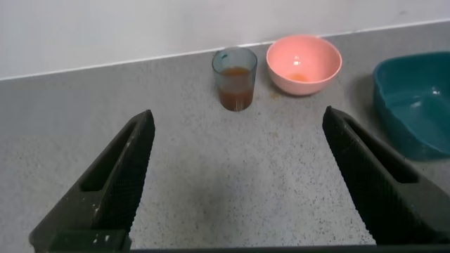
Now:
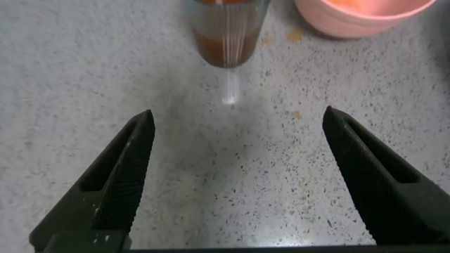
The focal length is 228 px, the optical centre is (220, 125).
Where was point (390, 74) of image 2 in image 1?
hidden
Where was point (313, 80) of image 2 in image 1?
[284, 117]
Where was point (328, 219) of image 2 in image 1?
[294, 189]
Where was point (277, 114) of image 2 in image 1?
[264, 134]
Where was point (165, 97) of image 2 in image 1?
[201, 125]
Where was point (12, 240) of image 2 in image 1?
hidden
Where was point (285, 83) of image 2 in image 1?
[268, 118]
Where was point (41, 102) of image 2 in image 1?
hidden
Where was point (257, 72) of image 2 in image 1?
[253, 112]
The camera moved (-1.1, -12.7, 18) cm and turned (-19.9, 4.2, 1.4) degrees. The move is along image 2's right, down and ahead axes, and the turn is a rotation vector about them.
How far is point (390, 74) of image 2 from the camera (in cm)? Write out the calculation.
Same point in image 1: hidden, so can't triangulate
Estimated depth ≈ 26.1 cm
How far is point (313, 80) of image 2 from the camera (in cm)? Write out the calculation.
Same point in image 1: (284, 117)
Lens distortion: small
Corrected for the turn = (284, 117) rotated by (19.9, -4.2, -1.4) degrees = (269, 33)
Shift in y = 33 − 80 = -47 px
Pixels from centre = 33 − 125 = -92 px
Depth = (focal length × move down − pixels from centre × move ahead) / shift = (228 × (-12.7) − (-92) × 18) / (-47) = (-2895.6 − (-1656)) / (-47) = -1239.6 / (-47) = 26.4 cm
